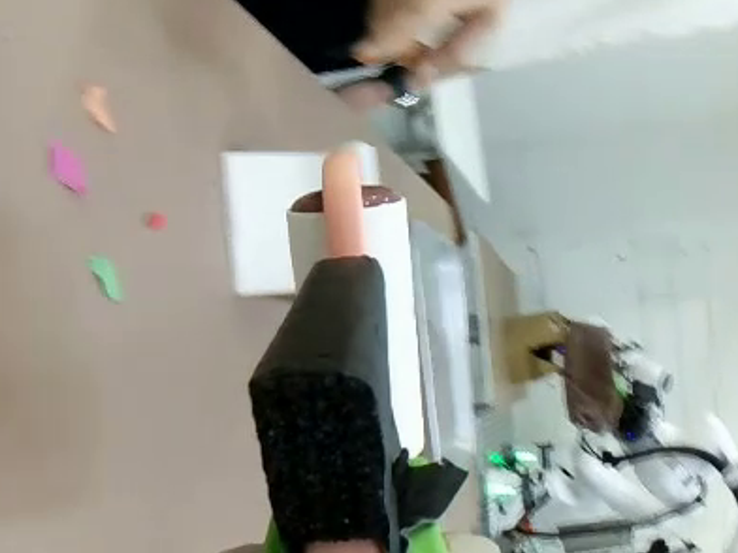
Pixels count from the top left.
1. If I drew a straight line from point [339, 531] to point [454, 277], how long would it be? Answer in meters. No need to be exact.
Approx. 1.09 meters
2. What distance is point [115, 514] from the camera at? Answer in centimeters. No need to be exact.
Approx. 32 centimeters
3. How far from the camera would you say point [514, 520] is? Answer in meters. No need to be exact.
Approx. 2.29 meters
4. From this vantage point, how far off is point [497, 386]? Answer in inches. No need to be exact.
Approx. 99 inches
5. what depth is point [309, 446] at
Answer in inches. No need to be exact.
Approx. 4 inches
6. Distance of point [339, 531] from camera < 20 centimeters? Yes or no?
Yes
